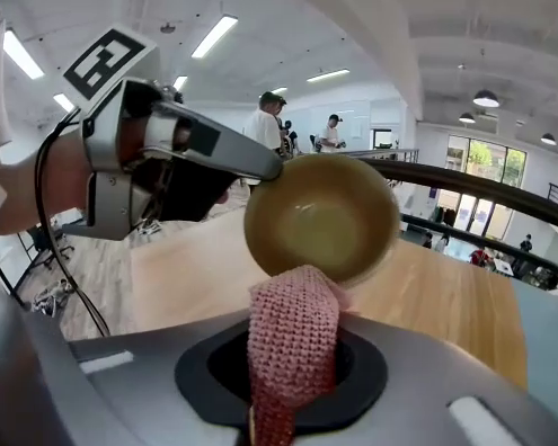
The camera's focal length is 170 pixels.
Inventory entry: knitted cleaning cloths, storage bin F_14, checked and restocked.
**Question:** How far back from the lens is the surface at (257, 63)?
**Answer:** 397.3 centimeters

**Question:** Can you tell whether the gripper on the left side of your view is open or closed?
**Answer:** The gripper on the left is closed on the rim of a bowl.

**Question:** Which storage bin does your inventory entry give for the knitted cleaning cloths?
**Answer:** F_14

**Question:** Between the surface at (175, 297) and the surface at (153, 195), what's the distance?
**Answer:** 39.8 centimeters

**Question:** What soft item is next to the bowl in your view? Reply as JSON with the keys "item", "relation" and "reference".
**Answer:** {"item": "pink knitted cloth", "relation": "next to", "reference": "bowl"}

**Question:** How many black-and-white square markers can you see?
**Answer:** One marker

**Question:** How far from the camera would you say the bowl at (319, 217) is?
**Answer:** 15.6 centimeters

